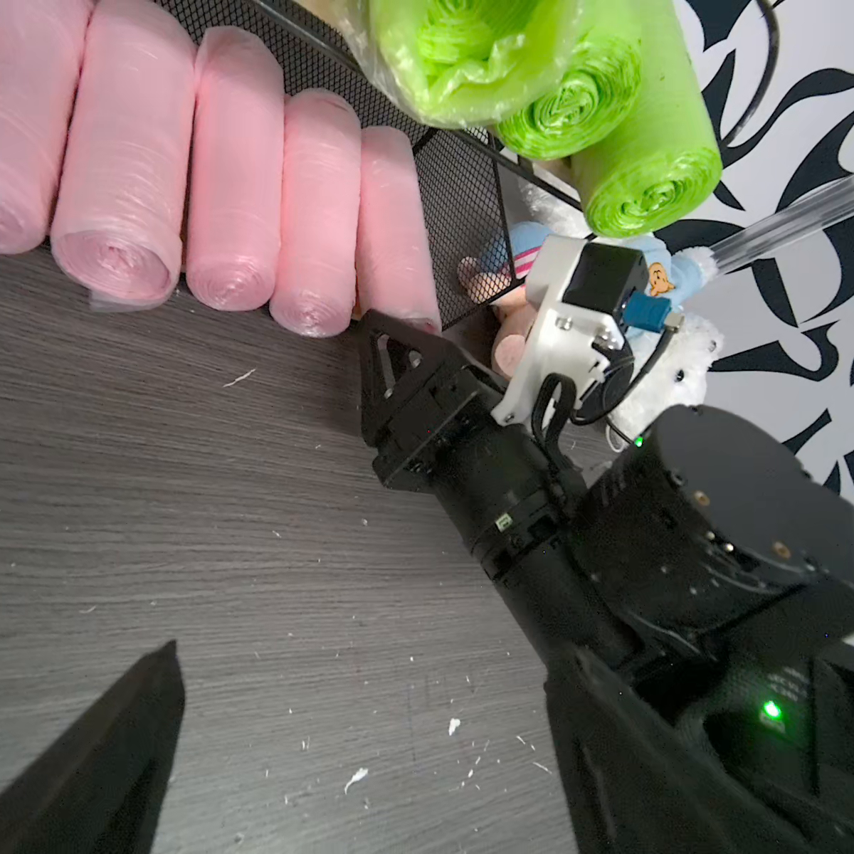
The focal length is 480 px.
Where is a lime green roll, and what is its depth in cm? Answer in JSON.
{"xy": [474, 58], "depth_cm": 16.2}
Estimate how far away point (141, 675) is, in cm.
8.9
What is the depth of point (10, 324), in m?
0.217
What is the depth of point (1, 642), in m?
0.185
